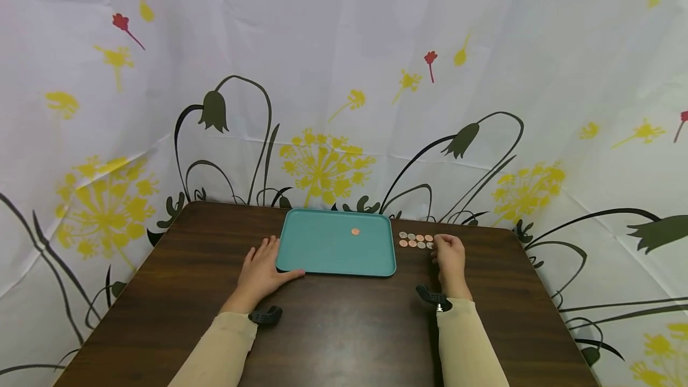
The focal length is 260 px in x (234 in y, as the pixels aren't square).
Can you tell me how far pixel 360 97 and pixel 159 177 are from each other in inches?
20.43

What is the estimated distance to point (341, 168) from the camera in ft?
2.317

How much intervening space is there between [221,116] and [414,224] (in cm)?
62.9

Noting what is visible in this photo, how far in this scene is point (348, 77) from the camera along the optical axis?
0.554 m

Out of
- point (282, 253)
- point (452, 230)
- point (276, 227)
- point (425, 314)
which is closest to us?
point (425, 314)

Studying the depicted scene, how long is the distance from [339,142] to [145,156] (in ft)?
1.414

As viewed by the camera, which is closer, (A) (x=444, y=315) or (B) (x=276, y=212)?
(A) (x=444, y=315)

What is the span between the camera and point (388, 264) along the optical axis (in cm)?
67.4

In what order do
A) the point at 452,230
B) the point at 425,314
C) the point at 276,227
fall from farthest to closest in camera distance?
the point at 452,230 → the point at 276,227 → the point at 425,314

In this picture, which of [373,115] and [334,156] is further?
[334,156]

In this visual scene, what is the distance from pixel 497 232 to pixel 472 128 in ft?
1.350

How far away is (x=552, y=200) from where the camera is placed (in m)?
0.748

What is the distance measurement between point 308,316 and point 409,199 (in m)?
0.448

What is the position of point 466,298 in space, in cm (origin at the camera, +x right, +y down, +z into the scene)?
(23.0, 24.0, 54.3)

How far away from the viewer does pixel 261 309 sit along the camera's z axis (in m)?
0.554

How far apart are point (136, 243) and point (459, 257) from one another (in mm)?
767

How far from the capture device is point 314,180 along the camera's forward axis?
2.427ft

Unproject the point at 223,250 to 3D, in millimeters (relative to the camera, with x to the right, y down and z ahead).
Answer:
(-331, 157, 661)

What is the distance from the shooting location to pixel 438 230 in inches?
32.19

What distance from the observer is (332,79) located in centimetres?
55.4

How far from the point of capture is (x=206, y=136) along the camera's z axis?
652 millimetres

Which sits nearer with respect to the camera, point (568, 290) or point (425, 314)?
point (425, 314)

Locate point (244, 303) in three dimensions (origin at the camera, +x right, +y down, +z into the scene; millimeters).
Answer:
(-211, 230, 500)
